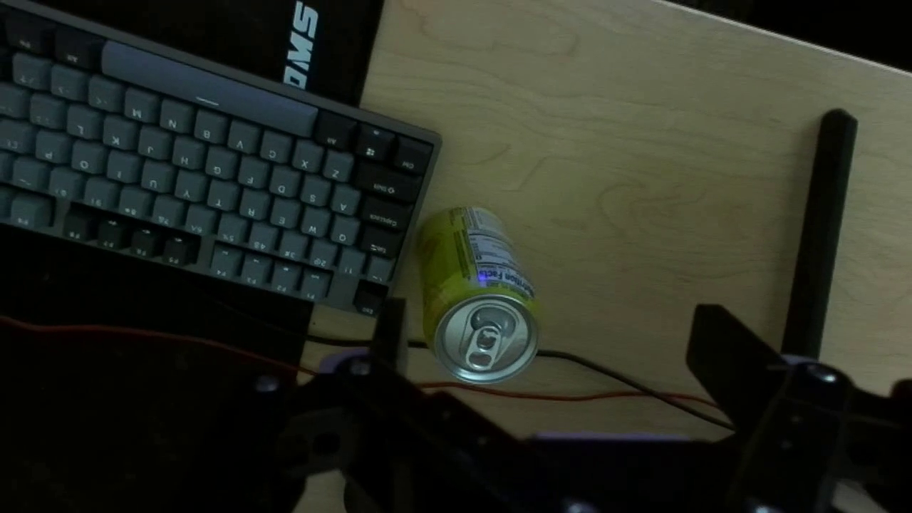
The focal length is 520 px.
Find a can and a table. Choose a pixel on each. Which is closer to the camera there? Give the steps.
Can: pixel (478, 285), depth ≈ 26.9 cm
Table: pixel (605, 149), depth ≈ 36.1 cm
Compare the depths: 26.9 < 36.1
Closer: can
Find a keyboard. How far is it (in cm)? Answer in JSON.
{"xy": [213, 167], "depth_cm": 32.0}
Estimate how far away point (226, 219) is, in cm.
33.0
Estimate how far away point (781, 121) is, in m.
0.361
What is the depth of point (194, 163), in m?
0.318
